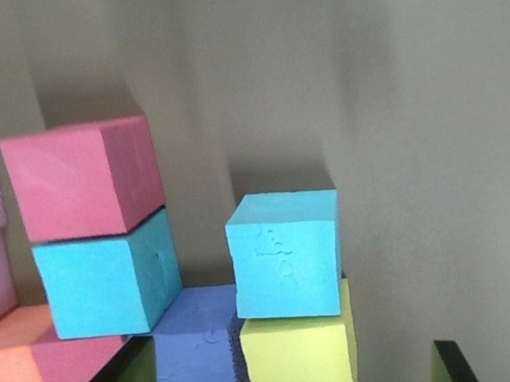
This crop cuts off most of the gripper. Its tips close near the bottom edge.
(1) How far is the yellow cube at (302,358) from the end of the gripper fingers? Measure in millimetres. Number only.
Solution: 118
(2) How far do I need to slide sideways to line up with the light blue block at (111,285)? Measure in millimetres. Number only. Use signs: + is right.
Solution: -114
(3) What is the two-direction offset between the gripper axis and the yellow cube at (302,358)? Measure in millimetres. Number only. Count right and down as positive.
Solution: (-2, 48)
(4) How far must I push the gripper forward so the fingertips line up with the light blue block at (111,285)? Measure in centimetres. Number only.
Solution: 10.8
